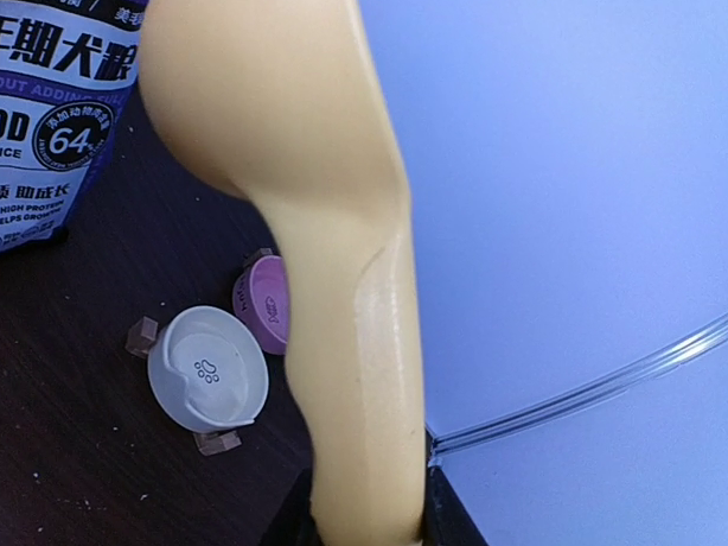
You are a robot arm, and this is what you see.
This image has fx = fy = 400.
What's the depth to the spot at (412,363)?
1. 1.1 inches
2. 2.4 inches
2

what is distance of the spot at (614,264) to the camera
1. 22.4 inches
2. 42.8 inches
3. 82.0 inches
1

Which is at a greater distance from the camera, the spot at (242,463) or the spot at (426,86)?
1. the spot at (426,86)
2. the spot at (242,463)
1

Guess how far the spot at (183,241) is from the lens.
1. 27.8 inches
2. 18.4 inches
2

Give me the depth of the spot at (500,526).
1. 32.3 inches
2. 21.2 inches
2

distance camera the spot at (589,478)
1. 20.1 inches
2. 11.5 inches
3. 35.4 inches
1

